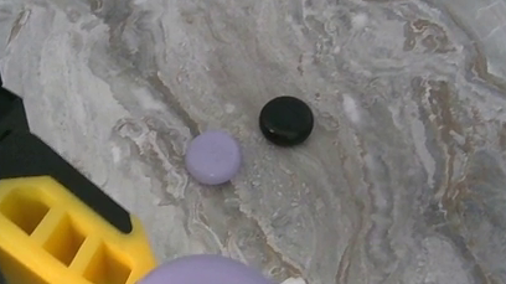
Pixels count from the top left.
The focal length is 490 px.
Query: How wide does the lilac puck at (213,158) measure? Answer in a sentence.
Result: The lilac puck at (213,158) has a width of 49 millimetres.
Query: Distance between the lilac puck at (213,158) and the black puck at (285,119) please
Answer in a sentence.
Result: Going straight from the lilac puck at (213,158) to the black puck at (285,119) covers 74 millimetres.
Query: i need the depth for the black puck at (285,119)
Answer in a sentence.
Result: The range from the camera to the black puck at (285,119) is 434 millimetres.
